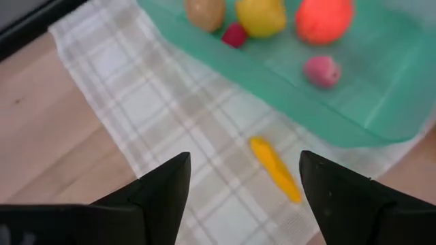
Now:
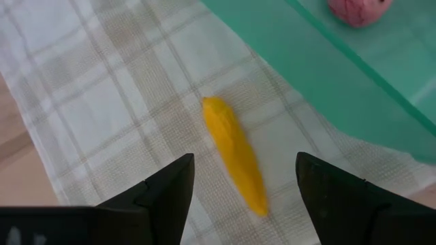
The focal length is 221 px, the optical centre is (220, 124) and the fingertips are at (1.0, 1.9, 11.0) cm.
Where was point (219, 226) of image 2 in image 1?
[273, 217]
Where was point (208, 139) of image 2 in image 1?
[256, 162]
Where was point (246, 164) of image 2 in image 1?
[283, 173]
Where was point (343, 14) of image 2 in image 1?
[316, 83]
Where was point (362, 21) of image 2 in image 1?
[328, 85]
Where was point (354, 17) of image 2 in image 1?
[322, 84]
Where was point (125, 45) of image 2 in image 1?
[194, 114]
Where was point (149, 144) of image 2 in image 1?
[219, 172]
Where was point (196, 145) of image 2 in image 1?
[249, 167]
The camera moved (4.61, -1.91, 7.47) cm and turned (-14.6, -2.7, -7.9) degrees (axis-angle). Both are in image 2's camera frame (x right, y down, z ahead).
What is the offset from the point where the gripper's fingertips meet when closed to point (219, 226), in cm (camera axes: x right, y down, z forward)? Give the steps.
Match in image 1: (273, 217)
Lens distortion: small
With the camera's turn undone = (273, 217) rotated by (14.6, 2.7, 7.9) degrees = (271, 163)
Shift in y = 163 - 226 = -63 px
Pixels from centre = 163 - 124 = 39 px
Depth = (focal length * move down - pixels from centre * move ahead) / shift = (221 * (-1.91) - 39 * 7.47) / (-63) = (-422.11 - 291.33) / (-63) = -713.44 / (-63) = 11.3 cm
Right of the camera = (x - centre x) * depth / focal length = (219 - 220) * 11.3 / 221 = -0.1 cm
Down from the camera = (y - centre y) * depth / focal length = (226 - 124) * 11.3 / 221 = 5.2 cm
Offset = (right, down, depth) - fingertips = (-0.1, 5.2, 11.3) - (1.0, 1.9, 11.0) = (-1.1, 3.3, 0.3) cm
Between the fingers? no
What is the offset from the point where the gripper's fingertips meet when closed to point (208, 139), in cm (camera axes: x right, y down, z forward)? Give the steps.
Match in image 1: (256, 162)
Lens distortion: small
With the camera's turn undone = (256, 162) rotated by (14.6, 2.7, 7.9) degrees = (265, 111)
Shift in x = 265 - 208 = 57 px
Pixels from centre = 265 - 220 = 45 px
Depth = (focal length * move right - pixels from centre * move ahead) / shift = (221 * 4.61 - 45 * 7.47) / 57 = (1018.81 - 336.15) / 57 = 682.66 / 57 = 12.0 cm
Right of the camera = (x - centre x) * depth / focal length = (208 - 220) * 12.0 / 221 = -0.7 cm
Down from the camera = (y - centre y) * depth / focal length = (139 - 124) * 12.0 / 221 = 0.8 cm
Offset = (right, down, depth) - fingertips = (-0.7, 0.8, 12.0) - (1.0, 1.9, 11.0) = (-1.7, -1.1, 1.0) cm
Between the fingers? maybe
